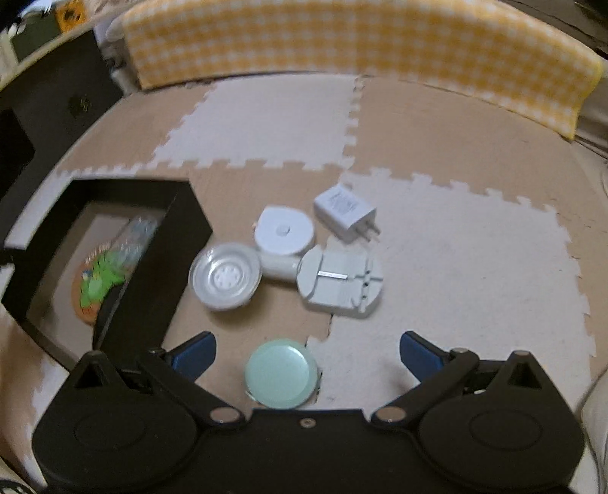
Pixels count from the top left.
[request] how far away is the round mint-green lid at (280, 374) from the camera in this shot
A) 17.7 centimetres B) 25.7 centimetres
[reply] A
[request] Work out how far the spot at pixel (368, 162) is from the round mint-green lid at (280, 374).
A) 24.4 centimetres B) 35.6 centimetres
[reply] A
[request] Depth to the spot at pixel (541, 214), please.
A) 25.7 centimetres B) 43.5 centimetres
[reply] A
[request] In this picture, how far from the camera is the spot at pixel (456, 58)?
A) 55.4 centimetres B) 13.8 centimetres C) 21.9 centimetres D) 34.8 centimetres
[reply] D
[request] Tell me how far into the scene the spot at pixel (276, 383) sits, measured from the camera.
A) 70.0 centimetres B) 17.3 centimetres C) 27.6 centimetres D) 44.0 centimetres
[reply] B
[request] Can you see whether the spot at pixel (368, 162) or the spot at pixel (469, 124) is farther from the camera?
A) the spot at pixel (469, 124) B) the spot at pixel (368, 162)
[reply] A
[request] The spot at pixel (469, 124) and the spot at pixel (276, 383): distance?
A) 203.8 centimetres B) 44.4 centimetres C) 95.2 centimetres
[reply] B
